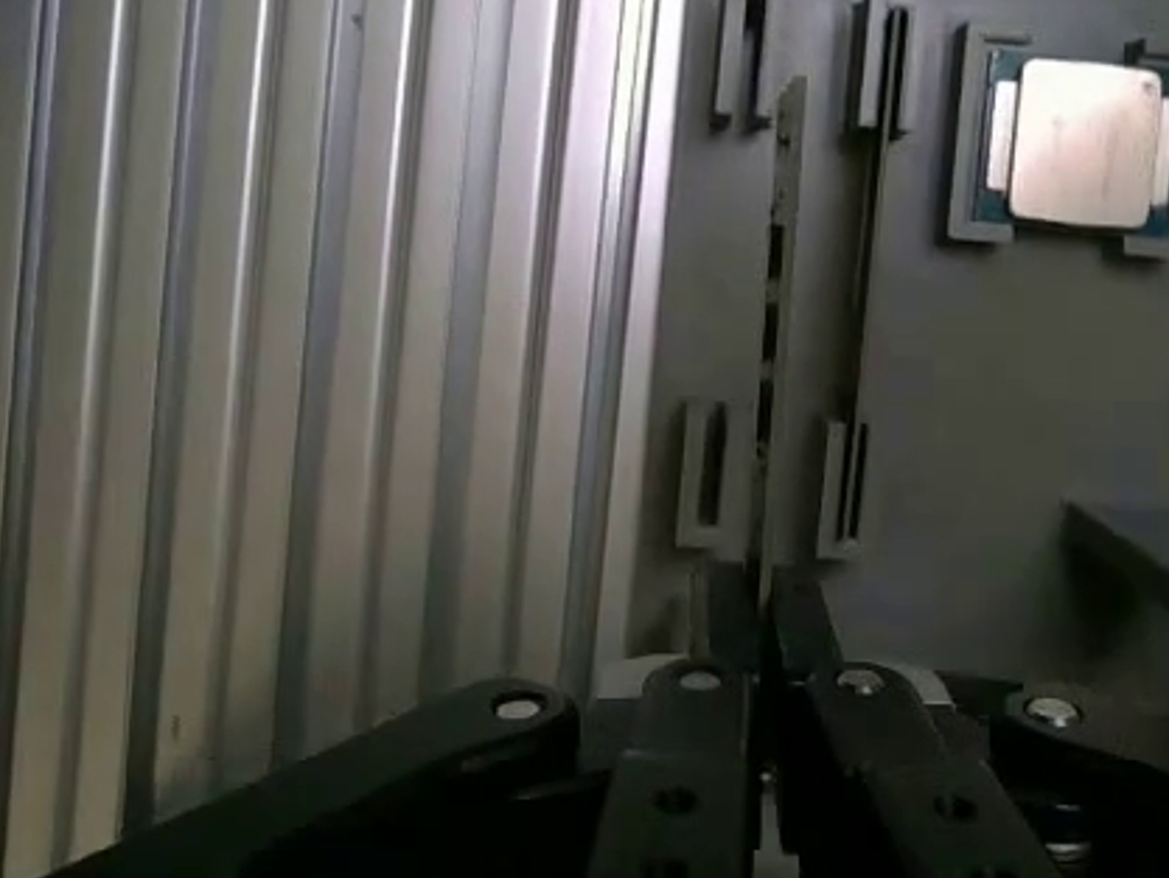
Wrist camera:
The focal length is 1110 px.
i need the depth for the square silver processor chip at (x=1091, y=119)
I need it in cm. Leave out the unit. 28.6
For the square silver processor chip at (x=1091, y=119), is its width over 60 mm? No.
